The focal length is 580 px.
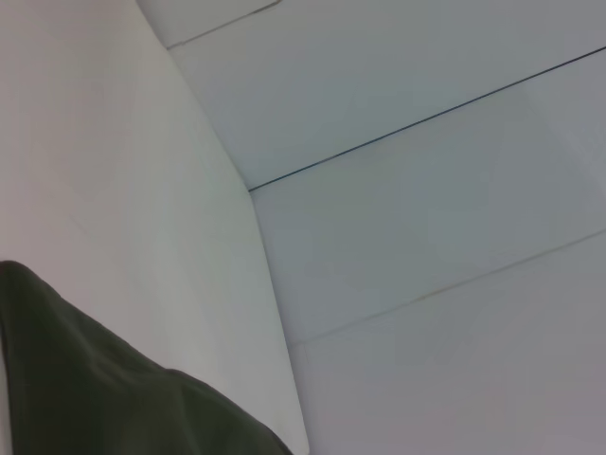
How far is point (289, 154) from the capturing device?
1.207 metres

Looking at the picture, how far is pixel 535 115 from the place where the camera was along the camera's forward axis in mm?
1164

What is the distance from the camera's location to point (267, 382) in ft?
2.602

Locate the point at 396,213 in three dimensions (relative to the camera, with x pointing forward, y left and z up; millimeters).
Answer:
(1133, -196, 35)

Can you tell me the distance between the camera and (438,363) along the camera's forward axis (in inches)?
36.97

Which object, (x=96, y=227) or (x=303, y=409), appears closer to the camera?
(x=96, y=227)

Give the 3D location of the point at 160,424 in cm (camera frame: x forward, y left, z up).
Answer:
(32.8, 7.7, -10.9)

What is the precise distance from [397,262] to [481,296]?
162 mm

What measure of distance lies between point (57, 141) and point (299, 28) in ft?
2.092

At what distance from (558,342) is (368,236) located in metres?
0.380

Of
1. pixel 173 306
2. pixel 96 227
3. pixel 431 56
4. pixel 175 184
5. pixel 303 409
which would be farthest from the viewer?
pixel 431 56

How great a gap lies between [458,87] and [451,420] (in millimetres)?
667

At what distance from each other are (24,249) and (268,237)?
0.851 m

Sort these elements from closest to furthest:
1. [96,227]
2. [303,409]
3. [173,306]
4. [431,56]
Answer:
[96,227], [173,306], [303,409], [431,56]

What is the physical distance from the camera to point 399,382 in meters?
0.939

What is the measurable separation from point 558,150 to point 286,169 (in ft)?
1.757

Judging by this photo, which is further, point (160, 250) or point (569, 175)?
point (569, 175)

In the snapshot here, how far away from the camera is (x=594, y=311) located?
91.5cm

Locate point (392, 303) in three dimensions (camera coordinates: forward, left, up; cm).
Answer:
(102.6, -17.0, -12.9)

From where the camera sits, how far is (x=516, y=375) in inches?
35.03

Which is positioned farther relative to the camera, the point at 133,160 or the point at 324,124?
the point at 324,124

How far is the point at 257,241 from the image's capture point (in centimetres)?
111.6

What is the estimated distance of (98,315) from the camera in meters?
0.396
